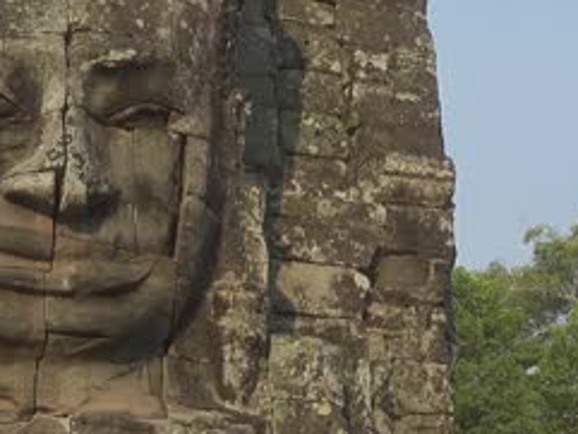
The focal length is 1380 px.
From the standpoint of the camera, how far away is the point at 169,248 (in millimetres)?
4971

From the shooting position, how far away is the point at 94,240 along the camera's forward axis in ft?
15.7

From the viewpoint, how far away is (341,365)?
6.24 meters

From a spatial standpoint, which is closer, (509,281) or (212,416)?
(212,416)

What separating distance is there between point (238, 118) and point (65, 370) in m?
1.28

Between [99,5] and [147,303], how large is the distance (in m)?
1.07

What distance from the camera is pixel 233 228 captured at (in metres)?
5.43

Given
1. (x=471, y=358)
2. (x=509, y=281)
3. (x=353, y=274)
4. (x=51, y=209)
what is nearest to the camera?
(x=51, y=209)

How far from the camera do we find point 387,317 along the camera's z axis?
745cm

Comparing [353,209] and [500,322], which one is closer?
[353,209]

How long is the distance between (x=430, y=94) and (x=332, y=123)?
0.86 m

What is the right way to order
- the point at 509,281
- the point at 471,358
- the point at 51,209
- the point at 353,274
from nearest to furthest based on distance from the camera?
the point at 51,209
the point at 353,274
the point at 471,358
the point at 509,281

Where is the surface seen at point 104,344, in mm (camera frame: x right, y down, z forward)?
(-644, 444, 4833)

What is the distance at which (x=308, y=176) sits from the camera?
6900 mm

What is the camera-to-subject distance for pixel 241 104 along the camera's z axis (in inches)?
217

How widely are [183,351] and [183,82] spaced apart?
1.00 m

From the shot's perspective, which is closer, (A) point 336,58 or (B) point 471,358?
(A) point 336,58

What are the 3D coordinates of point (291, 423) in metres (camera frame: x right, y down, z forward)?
(0.01, 0.89, 5.98)

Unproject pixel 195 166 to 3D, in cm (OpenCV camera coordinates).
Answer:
(-34, -19, 507)

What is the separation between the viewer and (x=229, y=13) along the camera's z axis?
545 cm

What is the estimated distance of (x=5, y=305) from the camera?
15.4ft

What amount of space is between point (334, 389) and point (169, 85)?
1.79 m

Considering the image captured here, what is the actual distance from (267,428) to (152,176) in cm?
110
